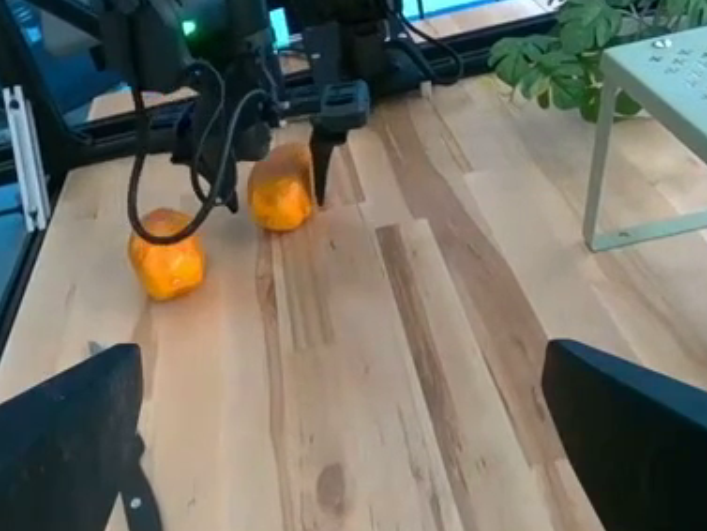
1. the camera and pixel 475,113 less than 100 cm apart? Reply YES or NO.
YES.
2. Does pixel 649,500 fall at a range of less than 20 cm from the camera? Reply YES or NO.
YES.
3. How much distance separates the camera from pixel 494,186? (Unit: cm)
53.4 cm.
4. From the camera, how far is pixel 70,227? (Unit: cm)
58.4 cm.
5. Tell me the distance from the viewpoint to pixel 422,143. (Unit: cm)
60.1 cm.
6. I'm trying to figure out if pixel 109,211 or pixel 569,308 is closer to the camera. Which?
Pixel 569,308.
